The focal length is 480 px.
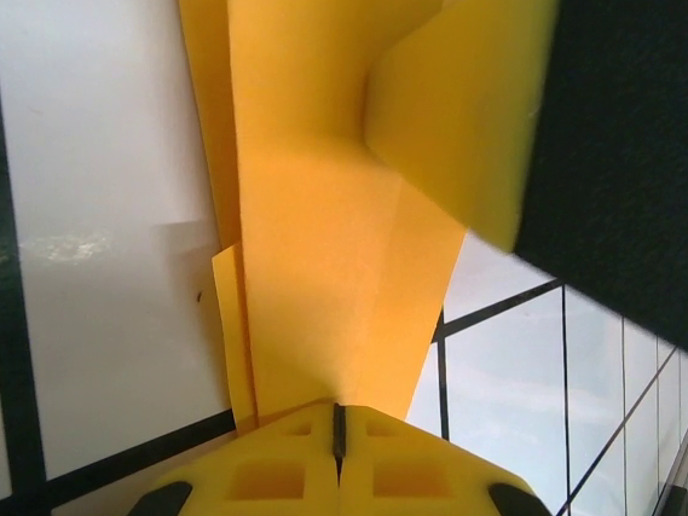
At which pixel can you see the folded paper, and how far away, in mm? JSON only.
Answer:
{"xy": [312, 204], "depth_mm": 86}

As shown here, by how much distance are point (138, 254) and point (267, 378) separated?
32 millimetres

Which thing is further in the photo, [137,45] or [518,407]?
[518,407]

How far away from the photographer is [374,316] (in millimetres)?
102

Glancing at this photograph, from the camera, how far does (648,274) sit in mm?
53

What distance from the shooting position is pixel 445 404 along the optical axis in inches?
5.36

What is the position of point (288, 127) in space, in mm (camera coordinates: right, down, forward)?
(-9, -22, 81)

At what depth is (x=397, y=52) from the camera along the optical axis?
73mm

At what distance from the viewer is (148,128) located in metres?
0.072

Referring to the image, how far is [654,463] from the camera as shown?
1.184 ft

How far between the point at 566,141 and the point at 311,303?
0.171 ft

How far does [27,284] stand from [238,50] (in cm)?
4.5

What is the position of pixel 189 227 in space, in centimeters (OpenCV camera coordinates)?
(-2.5, -0.5, 7.7)

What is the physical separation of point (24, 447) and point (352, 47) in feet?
0.257

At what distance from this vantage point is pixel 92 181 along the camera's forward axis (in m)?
0.066

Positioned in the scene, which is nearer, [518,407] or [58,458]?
[58,458]

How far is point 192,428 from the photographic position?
0.078m

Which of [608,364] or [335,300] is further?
[608,364]
